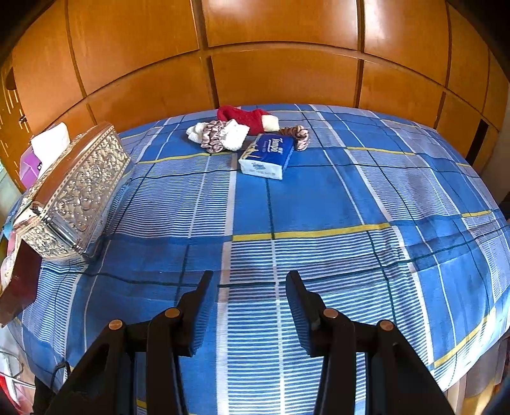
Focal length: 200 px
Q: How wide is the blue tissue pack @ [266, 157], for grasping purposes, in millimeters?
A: 56
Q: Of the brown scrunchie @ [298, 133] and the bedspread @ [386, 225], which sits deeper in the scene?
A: brown scrunchie
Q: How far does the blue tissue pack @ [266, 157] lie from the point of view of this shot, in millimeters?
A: 222
